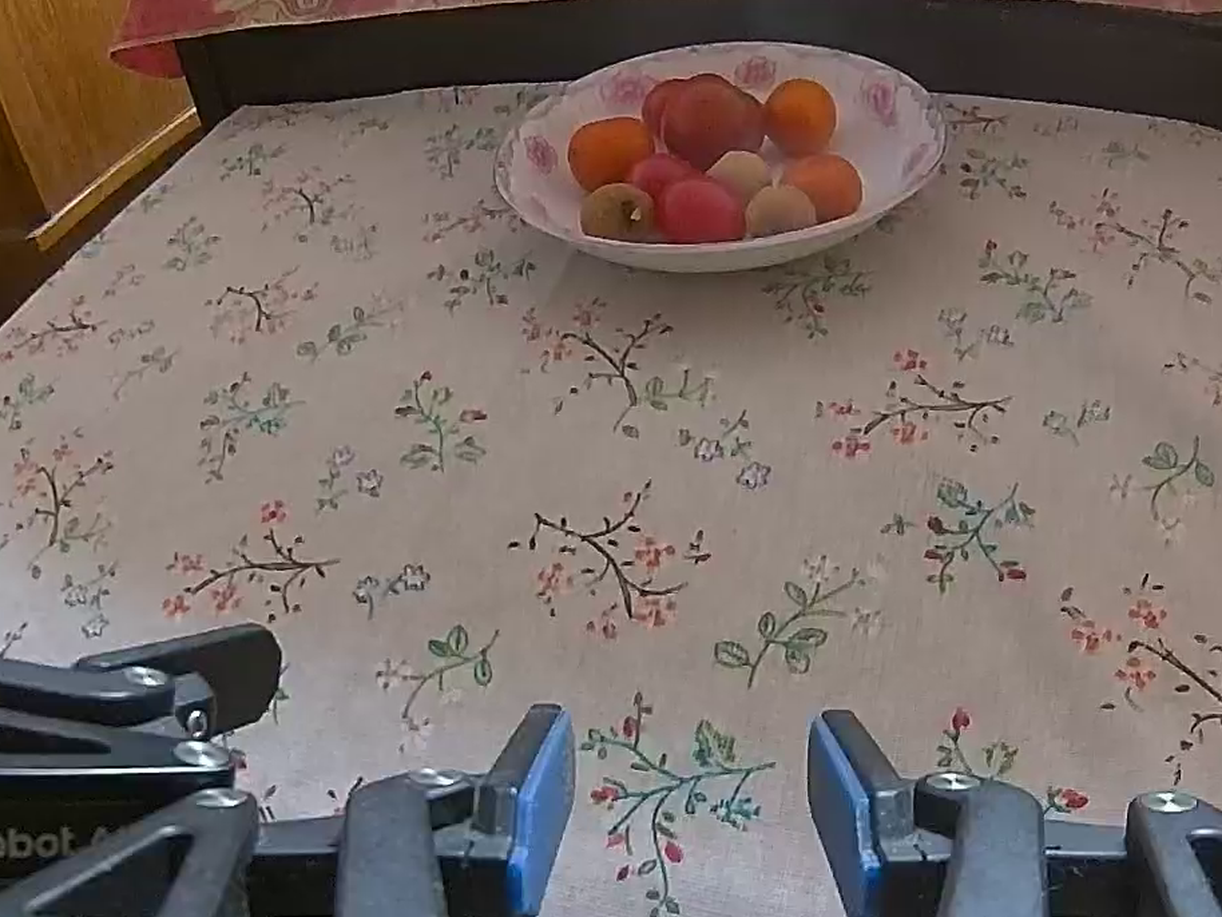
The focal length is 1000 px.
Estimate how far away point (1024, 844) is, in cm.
8.4
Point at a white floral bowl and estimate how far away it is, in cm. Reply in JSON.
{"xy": [889, 130], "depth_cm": 39.9}
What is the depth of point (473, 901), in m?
0.095
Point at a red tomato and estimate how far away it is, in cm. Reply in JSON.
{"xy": [695, 209], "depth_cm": 35.0}
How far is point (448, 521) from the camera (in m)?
0.300
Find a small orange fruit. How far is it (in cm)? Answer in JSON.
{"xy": [607, 149], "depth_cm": 38.8}
